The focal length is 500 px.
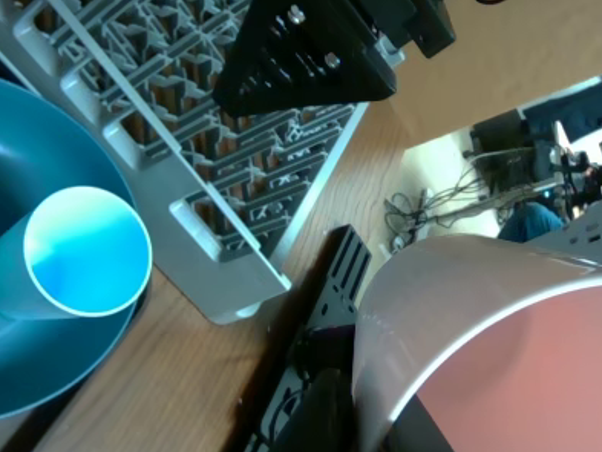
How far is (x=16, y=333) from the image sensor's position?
0.335 metres

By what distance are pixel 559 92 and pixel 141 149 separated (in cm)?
356.1

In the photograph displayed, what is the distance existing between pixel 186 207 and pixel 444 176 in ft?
10.041

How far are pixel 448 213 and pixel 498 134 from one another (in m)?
0.964

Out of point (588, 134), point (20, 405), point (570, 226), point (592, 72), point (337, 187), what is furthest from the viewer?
point (588, 134)

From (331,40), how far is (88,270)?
0.235 m

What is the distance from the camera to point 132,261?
32.7 cm

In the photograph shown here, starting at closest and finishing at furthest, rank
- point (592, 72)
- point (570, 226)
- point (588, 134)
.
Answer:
point (570, 226)
point (592, 72)
point (588, 134)

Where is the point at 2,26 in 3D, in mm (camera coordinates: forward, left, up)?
(329, 185, 125)

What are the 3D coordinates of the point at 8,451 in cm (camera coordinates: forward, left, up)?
(32.1, 17.5, -13.6)

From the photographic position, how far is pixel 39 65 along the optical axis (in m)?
0.338

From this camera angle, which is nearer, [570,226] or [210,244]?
[570,226]

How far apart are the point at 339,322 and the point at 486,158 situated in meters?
3.212

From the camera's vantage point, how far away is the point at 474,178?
136.81 inches

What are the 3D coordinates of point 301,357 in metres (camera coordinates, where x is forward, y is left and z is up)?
(0.504, -0.002, -0.132)

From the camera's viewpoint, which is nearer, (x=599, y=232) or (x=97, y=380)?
(x=599, y=232)

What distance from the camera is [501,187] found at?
3.402 m

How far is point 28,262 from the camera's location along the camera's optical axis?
27.2 cm

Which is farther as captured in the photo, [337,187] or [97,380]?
[337,187]

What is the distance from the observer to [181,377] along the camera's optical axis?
1.401 ft

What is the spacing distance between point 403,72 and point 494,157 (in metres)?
2.826

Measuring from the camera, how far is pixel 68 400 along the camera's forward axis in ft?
1.159

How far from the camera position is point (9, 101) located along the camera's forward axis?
33.2 cm
